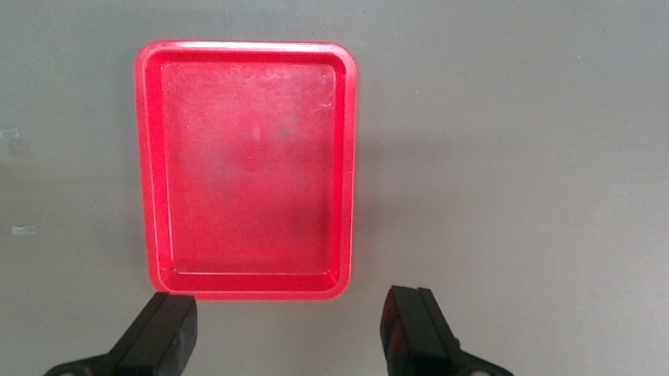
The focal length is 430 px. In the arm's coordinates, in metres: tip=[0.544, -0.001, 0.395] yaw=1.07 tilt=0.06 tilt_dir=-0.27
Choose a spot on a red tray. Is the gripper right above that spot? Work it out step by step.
Red tray: pixel (245, 46)
Spot straight below the gripper: (303, 155)
Offset right in the image: about -0.067 m
Offset up in the image: about 0.137 m
Image right, in the arm's axes = (cos(yaw), sin(yaw)) = (cos(1.07), sin(1.07)) = (0.480, 0.877)
Image up, in the arm's axes = (-sin(yaw), cos(yaw)) = (-0.877, 0.480)
Move = offset right * image right + offset up * image up = -0.067 * (0.480, 0.877) + 0.137 * (-0.877, 0.480) = (-0.152, 0.007) m
New position = tip + move = (0.544, -0.001) + (-0.152, 0.007) = (0.392, 0.006) m
Length of the move = sqrt((-0.152)^2 + 0.007^2) = 0.152 m
Lined up (within 0.02 m)? 0.152 >= 0.02, so no
